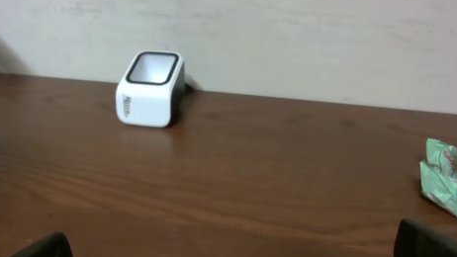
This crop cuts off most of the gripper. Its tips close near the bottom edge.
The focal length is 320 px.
Please report the left/right offset of the pale green packet from the gripper. (in cm)
Answer: right by 25
How far ahead along the tool axis is the pale green packet from the TCP, in cm? Number only.
Answer: 26
